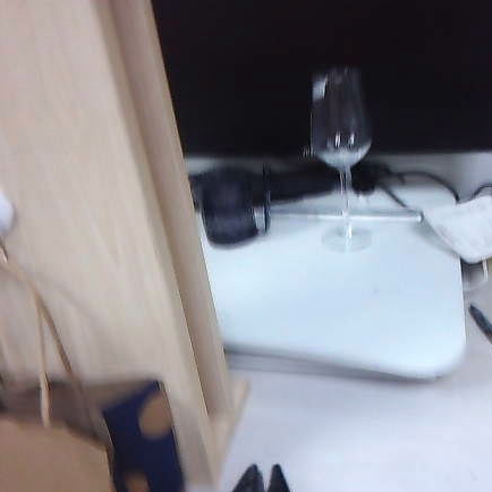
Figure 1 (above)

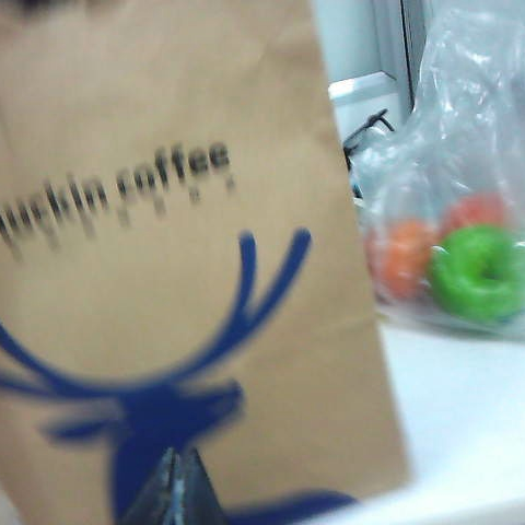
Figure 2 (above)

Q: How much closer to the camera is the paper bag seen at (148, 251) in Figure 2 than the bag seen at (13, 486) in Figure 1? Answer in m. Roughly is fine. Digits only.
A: 0.14
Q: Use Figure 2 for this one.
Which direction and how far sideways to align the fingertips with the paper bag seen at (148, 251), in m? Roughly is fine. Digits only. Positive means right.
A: -0.03
